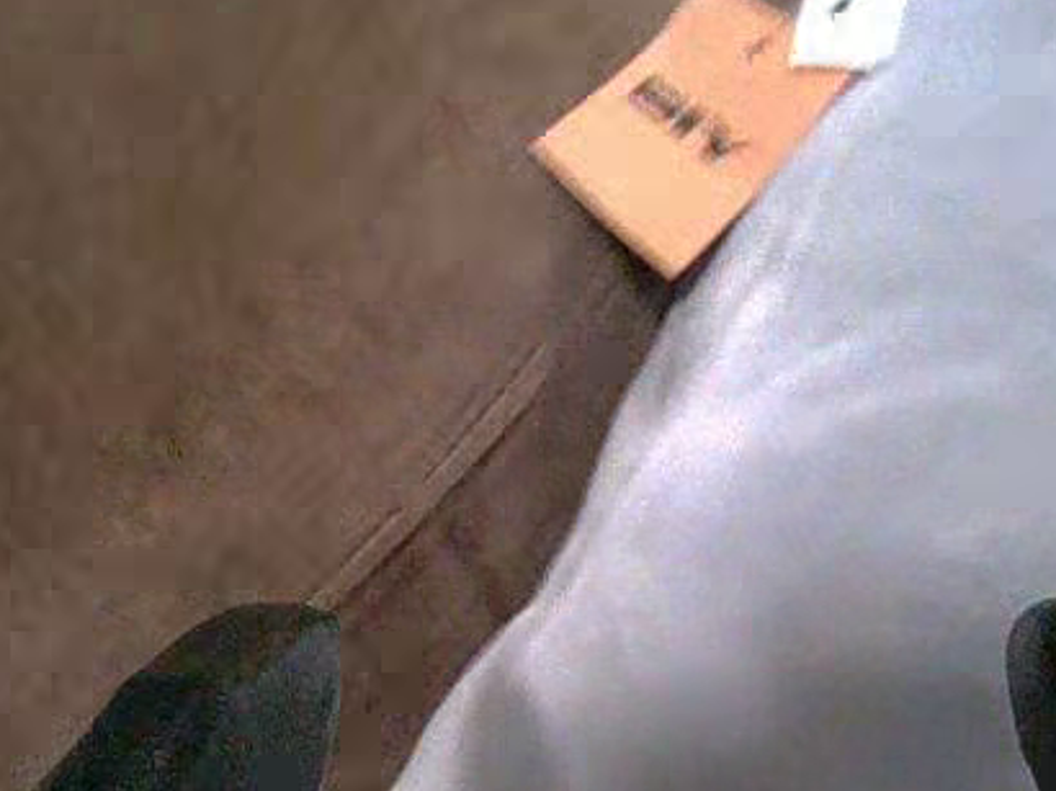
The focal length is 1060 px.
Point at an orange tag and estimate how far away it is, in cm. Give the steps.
Location: (670, 150)
Endpoints: (598, 217), (791, 24)
Size in the image = √((791 - 598)² + (217 - 24)²) = 273 px
Physical size ≈ 4.8 cm
Distance from the camera = focal length · physical size / size in the image = 1060 · 4.8 / 273 = 18.6 cm
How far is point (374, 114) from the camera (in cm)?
20.0
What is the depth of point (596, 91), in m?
0.20
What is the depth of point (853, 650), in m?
0.16
